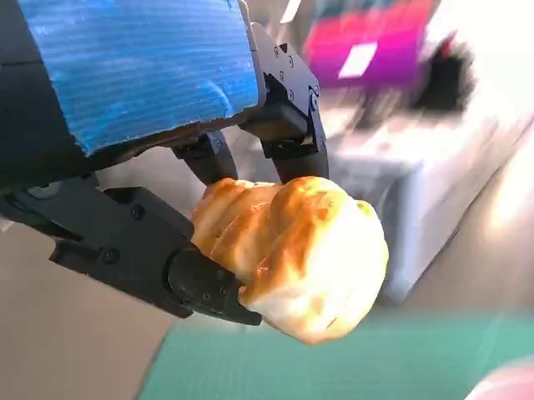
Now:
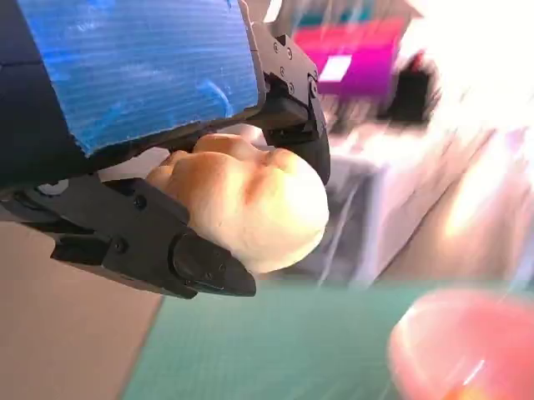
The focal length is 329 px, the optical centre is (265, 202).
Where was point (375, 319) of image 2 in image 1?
[420, 361]
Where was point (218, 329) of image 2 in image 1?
[228, 380]
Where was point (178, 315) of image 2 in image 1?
[184, 361]
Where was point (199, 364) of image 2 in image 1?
out of view
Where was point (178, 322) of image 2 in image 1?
[183, 370]
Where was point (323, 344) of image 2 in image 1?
out of view
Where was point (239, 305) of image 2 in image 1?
[255, 345]
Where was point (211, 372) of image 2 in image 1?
out of view
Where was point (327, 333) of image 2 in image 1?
[360, 383]
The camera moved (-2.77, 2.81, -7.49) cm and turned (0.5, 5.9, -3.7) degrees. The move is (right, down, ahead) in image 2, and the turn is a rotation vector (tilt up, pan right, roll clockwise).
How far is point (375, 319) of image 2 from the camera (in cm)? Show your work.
Match in image 1: (420, 361)
Lens distortion: small
Corrected for the turn = (420, 361) rotated by (-0.5, -5.9, 3.7) degrees = (371, 366)
Shift in y = 366 - 319 = 47 px
Pixels from centre = 366 - 202 = 164 px
Depth = (focal length * move down - pixels from centre * move ahead) / shift = (329 * 2.81 - 164 * (-7.49)) / 47 = (924.49 - (-1228.36)) / 47 = 2152.85 / 47 = 45.8 cm
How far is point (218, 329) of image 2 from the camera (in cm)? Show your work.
Match in image 1: (228, 380)
Lens distortion: small
Corrected for the turn = (228, 380) rotated by (-0.5, -5.9, 3.7) degrees = (181, 383)
Shift in y = 383 - 329 = 54 px
Pixels from centre = 383 - 202 = 181 px
Depth = (focal length * move down - pixels from centre * move ahead) / shift = (329 * 2.81 - 181 * (-7.49)) / 54 = (924.49 - (-1355.69)) / 54 = 2280.18 / 54 = 42.2 cm
